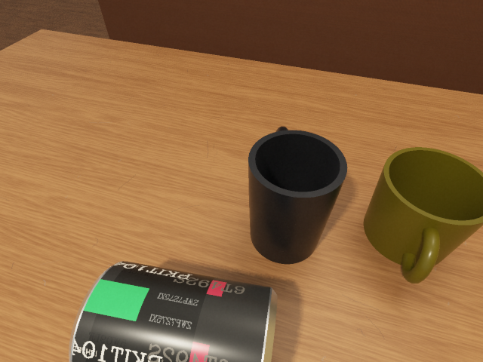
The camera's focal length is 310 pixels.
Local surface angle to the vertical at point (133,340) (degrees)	62
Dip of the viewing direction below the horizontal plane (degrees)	47
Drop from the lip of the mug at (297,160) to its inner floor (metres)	0.091
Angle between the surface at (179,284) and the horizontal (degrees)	28
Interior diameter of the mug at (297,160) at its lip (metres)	0.060
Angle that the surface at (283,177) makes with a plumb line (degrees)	2
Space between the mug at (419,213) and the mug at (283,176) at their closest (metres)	0.038
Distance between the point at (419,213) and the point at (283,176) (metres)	0.109
